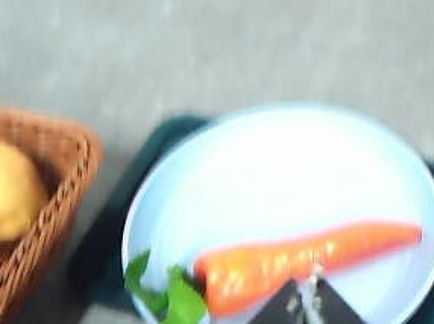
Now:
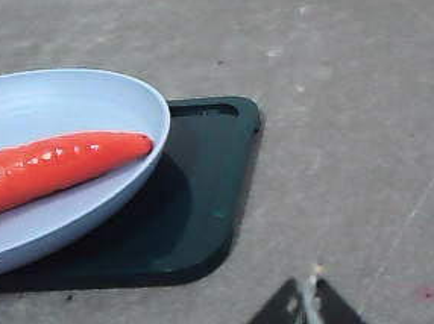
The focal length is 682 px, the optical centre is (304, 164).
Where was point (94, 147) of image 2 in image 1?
[378, 240]
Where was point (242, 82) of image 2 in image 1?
out of view
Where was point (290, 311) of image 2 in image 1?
on the gripper
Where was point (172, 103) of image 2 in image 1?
[432, 165]
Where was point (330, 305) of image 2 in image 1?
on the gripper
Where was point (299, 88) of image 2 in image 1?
out of view
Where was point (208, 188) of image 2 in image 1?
out of view
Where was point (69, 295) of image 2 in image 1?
out of view
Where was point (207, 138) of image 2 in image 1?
out of view
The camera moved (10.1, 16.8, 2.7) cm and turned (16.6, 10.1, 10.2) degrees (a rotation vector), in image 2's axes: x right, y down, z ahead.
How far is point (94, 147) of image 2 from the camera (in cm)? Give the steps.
In image 1: (378, 240)
Lens distortion: small
With the camera's turn undone = (378, 240) rotated by (-16.6, -10.1, -10.2) degrees = (290, 446)
Disparity in y = 446 - 147 = 299 px
Pixels from centre = 446 - 164 = 282 px
Depth = (focal length * move down - pixels from centre * move ahead) / disparity = (682 * 16.8 - 282 * 2.7) / 299 = (11457.6 - 761.4) / 299 = 10696.2 / 299 = 35.8 cm
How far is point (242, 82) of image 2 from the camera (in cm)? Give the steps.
In image 1: out of view, so can't triangulate
Estimated depth: about 46.9 cm
